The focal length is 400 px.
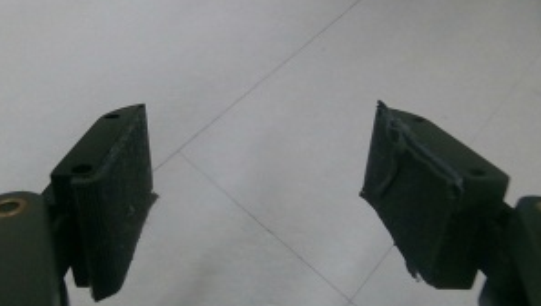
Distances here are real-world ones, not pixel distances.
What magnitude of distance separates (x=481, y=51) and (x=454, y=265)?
169 millimetres

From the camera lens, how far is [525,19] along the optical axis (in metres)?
0.235

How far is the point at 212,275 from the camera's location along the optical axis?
145 millimetres

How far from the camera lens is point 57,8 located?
21.1cm

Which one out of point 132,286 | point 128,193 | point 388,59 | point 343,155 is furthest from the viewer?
point 388,59

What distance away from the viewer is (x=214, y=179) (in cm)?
16.6

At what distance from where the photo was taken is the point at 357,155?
178 mm

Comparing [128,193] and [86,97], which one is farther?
[86,97]

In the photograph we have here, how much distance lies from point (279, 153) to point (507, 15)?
0.160 m

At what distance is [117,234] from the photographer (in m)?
0.085

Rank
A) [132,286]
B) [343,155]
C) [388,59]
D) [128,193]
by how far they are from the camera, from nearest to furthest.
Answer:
[128,193] → [132,286] → [343,155] → [388,59]

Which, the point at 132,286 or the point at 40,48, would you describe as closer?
the point at 132,286

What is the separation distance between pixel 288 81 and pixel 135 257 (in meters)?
0.109

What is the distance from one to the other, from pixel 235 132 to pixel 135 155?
0.272ft

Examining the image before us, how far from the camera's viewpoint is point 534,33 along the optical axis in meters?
0.229

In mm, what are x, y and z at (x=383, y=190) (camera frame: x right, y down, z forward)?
(29, 10, 107)

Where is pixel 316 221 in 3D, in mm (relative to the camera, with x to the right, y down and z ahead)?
(18, 28, 160)

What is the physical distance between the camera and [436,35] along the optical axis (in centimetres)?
22.3

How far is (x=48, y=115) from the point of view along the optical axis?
17.4 centimetres

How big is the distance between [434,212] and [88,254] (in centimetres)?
7.4

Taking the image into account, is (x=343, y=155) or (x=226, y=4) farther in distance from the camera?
(x=226, y=4)

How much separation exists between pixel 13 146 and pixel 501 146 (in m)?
0.218

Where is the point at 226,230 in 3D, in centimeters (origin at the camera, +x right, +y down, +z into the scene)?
(-1.8, 3.1, 15.4)
